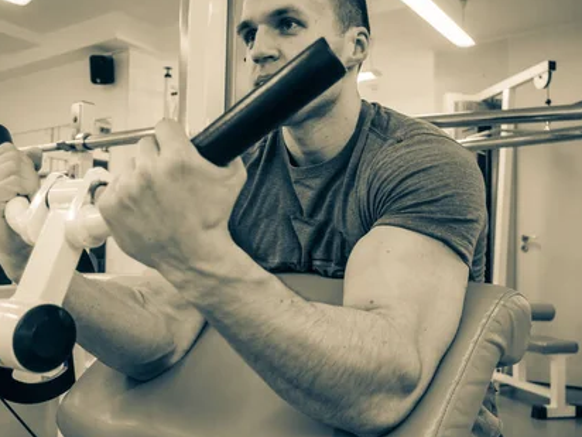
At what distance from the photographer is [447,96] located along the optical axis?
402cm

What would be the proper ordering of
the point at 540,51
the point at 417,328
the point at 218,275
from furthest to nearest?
the point at 540,51 → the point at 417,328 → the point at 218,275

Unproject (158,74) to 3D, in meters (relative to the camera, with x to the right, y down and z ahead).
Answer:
(-1.35, -1.47, 6.07)

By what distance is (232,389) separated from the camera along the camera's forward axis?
2.65ft

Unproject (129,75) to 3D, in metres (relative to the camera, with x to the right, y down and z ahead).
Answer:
(-1.56, -1.38, 5.74)

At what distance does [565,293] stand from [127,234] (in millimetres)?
4424

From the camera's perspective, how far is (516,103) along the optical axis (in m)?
4.71

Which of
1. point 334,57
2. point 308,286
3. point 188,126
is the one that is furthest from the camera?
point 188,126

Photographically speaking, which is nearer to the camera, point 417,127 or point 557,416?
point 417,127

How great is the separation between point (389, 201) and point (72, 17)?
5590 mm

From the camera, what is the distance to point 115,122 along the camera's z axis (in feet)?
19.0

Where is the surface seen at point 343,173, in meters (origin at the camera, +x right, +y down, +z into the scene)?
(0.09, -0.07, 0.98)

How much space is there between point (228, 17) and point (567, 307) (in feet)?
13.3

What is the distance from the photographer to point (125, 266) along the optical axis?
576cm

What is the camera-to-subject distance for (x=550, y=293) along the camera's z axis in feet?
14.5

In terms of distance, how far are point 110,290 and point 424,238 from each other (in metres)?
0.47

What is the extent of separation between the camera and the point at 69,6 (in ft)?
17.5

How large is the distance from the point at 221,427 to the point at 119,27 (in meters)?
5.36

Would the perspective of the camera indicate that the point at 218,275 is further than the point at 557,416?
No

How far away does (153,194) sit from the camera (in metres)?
0.50

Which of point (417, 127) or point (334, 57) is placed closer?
point (334, 57)

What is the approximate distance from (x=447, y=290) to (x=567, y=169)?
404 centimetres

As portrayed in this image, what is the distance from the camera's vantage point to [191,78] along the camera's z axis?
1.04 meters
